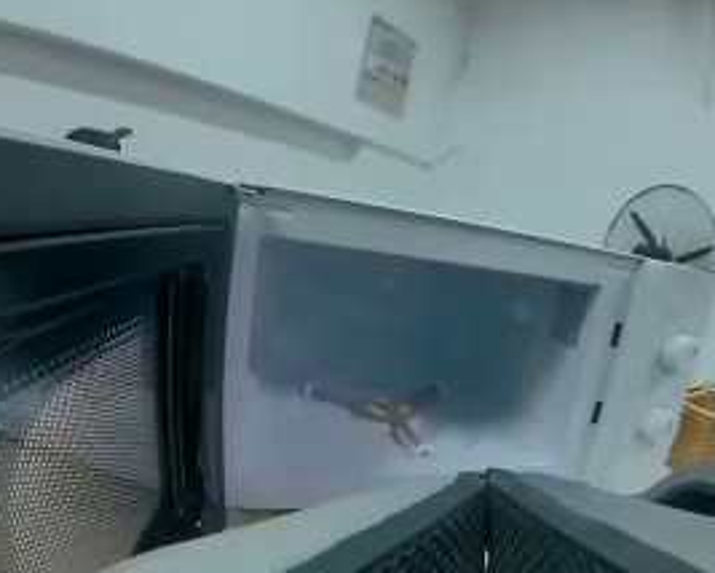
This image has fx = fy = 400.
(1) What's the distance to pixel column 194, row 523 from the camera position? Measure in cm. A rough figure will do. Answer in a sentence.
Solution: I'd say 22 centimeters.
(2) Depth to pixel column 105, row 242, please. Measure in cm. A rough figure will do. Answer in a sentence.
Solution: The depth is 12 centimeters.
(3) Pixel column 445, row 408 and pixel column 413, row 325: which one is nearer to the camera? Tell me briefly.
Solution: Closer: pixel column 445, row 408
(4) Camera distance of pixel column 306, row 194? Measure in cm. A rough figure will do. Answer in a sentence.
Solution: The camera is 26 centimeters from pixel column 306, row 194.
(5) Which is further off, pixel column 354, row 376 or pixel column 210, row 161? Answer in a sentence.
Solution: Pixel column 210, row 161 is more distant.
